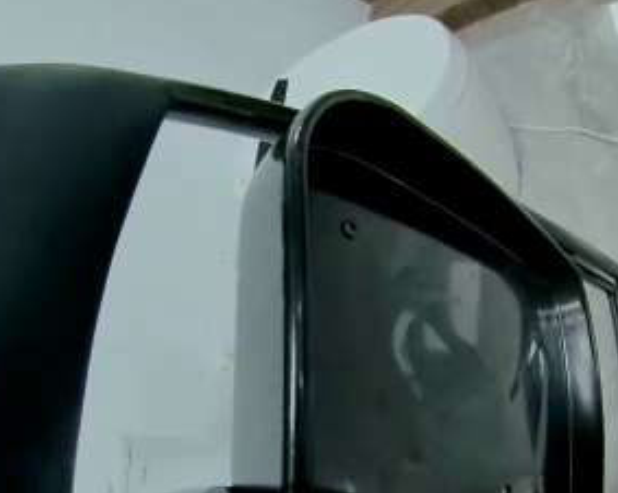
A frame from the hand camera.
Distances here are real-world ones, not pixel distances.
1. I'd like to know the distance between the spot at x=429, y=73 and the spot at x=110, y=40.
approximately 100 centimeters
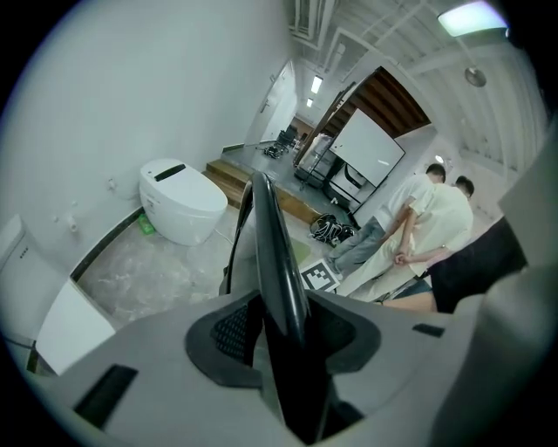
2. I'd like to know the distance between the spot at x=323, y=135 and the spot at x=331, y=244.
approximately 220 centimeters
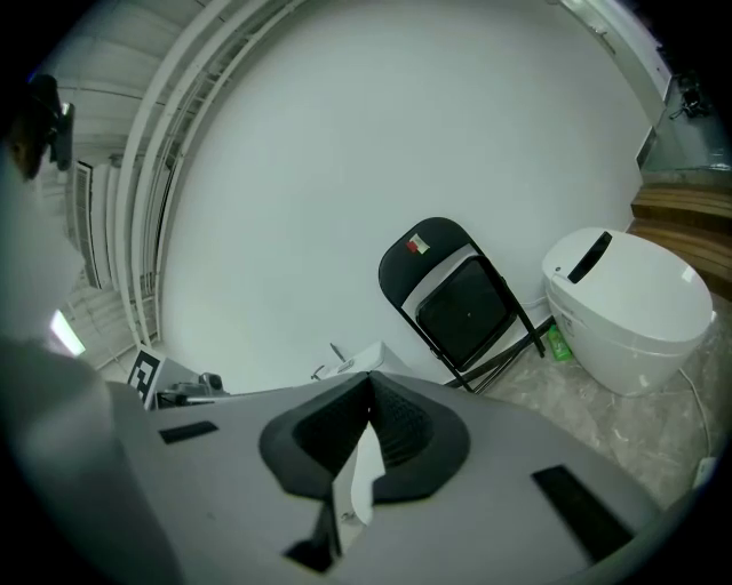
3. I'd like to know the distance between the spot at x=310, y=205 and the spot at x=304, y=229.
approximately 13 centimeters
